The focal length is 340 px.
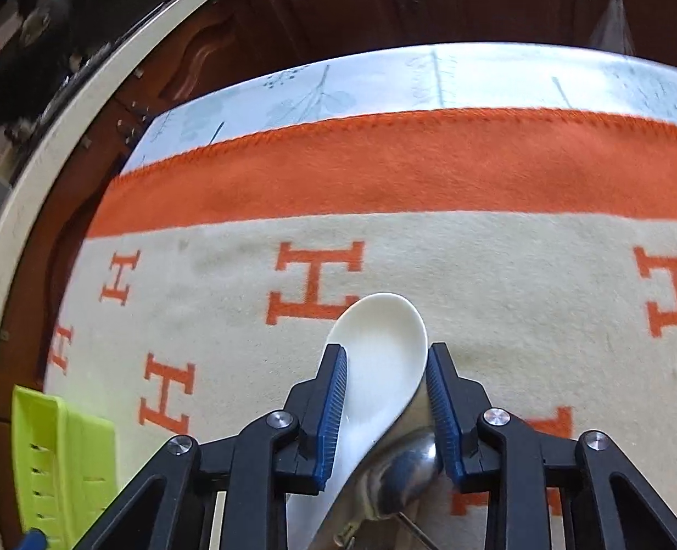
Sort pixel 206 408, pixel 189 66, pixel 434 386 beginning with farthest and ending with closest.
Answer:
pixel 189 66
pixel 206 408
pixel 434 386

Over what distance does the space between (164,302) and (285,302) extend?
0.087 meters

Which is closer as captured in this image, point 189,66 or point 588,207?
point 588,207

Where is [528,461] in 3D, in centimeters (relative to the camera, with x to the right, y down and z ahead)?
(4.0, 4.2, 5.7)

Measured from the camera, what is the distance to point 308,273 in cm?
15.8

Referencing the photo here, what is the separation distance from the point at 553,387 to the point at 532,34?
69.3 cm

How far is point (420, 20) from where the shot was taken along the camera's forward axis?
1.656 ft

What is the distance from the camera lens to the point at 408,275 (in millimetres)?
140

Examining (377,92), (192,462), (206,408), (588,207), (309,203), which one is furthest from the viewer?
(377,92)

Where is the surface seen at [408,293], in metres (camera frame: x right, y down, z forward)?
(0.029, 0.008, 0.137)

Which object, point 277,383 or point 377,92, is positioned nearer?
point 277,383

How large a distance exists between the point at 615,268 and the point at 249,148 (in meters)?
0.226

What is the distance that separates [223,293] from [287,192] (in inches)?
2.58

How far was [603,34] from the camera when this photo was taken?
370 mm

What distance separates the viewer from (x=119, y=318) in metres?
0.197

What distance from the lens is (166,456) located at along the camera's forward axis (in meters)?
0.067

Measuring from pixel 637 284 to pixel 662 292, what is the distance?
0.015 m

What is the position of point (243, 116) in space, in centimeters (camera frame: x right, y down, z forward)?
(-8.1, -12.8, 24.8)

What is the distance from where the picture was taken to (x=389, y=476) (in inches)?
4.11

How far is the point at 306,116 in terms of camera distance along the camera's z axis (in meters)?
0.216

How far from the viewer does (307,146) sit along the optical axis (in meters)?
0.197

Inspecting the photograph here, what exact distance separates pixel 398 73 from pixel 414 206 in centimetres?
12.7

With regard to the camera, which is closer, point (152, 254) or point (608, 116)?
point (608, 116)
